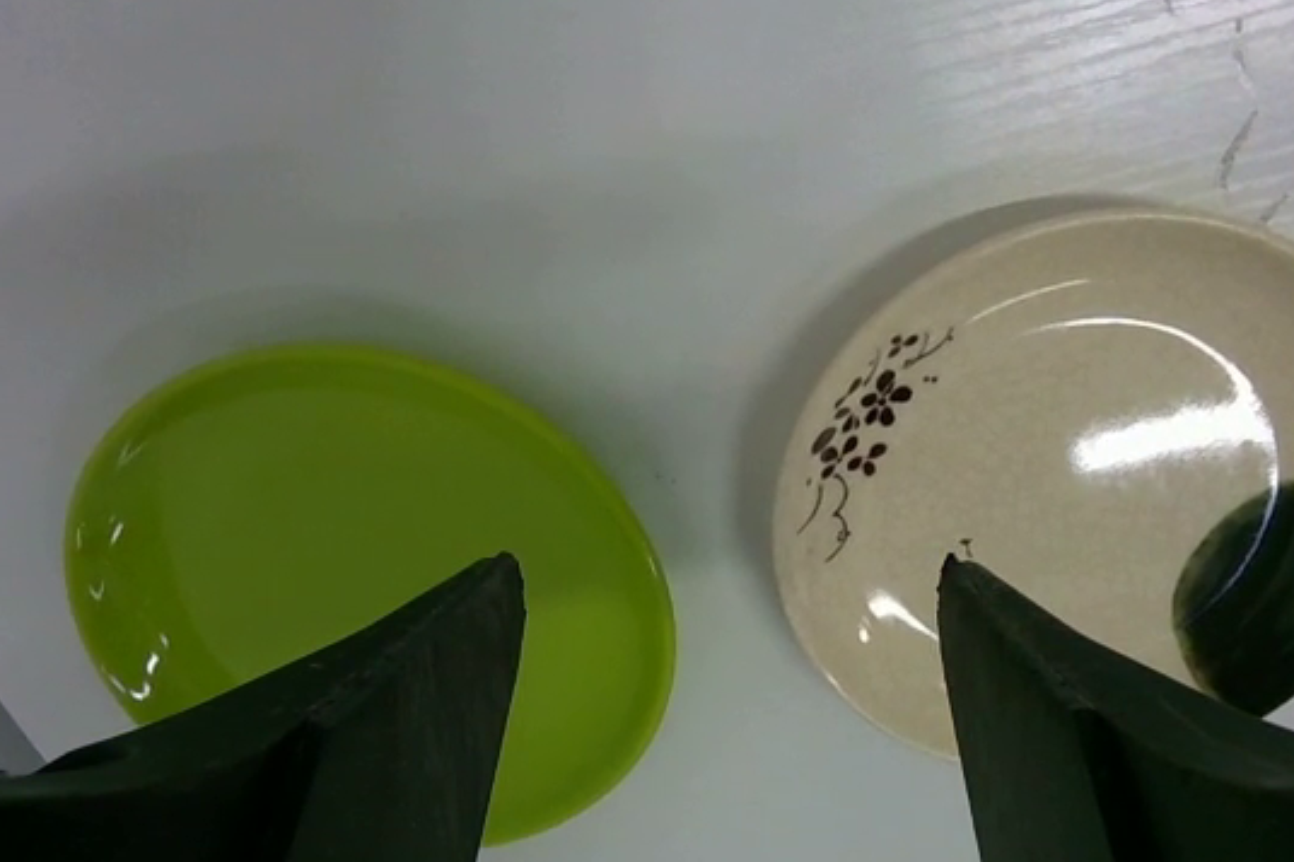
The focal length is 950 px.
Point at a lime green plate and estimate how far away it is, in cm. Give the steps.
Position in the image: (295, 486)
Edges: (85, 472), (673, 676)
Size in the image = sqrt((673 - 85)^2 + (676 - 472)^2) = 622 px
Actual size ≈ 14.8 cm
Depth = focal length * actual size / size in the image = 950 * 14.8 / 622 = 22.6 cm
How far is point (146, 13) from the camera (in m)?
0.192
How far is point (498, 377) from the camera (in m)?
0.225
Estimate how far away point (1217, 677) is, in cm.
24.9
